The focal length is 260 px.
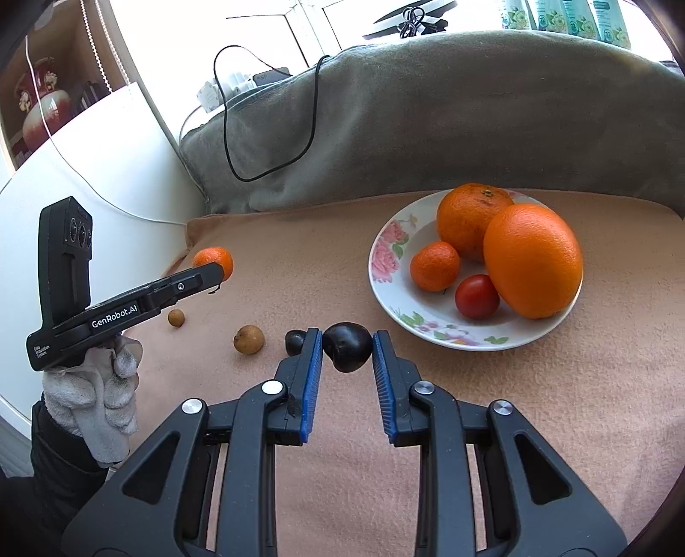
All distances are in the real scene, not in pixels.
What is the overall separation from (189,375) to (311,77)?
360 mm

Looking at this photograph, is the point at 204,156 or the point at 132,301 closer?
the point at 132,301

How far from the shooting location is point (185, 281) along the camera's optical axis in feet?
0.54

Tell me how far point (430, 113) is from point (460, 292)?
171 millimetres

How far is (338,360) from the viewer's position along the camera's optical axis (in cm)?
11.7

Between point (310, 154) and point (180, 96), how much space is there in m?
0.38

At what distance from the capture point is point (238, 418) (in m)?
0.06

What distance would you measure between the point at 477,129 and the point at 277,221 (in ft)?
1.03

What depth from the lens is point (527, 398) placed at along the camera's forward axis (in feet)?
0.40

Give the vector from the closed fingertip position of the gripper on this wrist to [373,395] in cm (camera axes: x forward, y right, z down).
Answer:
(3.9, 2.0, 5.0)

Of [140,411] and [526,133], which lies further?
[140,411]

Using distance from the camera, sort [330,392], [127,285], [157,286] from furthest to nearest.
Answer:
[127,285]
[330,392]
[157,286]

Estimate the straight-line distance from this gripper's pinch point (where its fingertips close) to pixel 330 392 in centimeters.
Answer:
7.6

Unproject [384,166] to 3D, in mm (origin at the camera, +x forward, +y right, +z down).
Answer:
(276, 45, -116)

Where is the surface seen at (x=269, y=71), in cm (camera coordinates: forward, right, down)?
(31.5, -11.6, -31.1)

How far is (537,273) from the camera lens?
0.12 metres

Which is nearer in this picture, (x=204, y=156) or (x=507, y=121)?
(x=507, y=121)

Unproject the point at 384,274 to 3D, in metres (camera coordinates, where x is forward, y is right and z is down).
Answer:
(0.212, 0.032, 0.003)

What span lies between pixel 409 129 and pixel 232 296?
0.28 m

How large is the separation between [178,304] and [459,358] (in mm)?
389

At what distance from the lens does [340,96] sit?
24.0 centimetres

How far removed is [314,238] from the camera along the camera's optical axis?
1.085 feet

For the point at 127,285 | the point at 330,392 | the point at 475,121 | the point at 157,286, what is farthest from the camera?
the point at 127,285

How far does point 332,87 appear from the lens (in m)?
0.24

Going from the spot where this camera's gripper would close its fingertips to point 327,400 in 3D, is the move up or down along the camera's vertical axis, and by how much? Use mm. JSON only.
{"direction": "down", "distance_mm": 58}

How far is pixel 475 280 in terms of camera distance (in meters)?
0.17

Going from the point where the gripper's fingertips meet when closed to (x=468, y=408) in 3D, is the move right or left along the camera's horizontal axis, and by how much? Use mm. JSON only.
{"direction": "right", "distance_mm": 38}
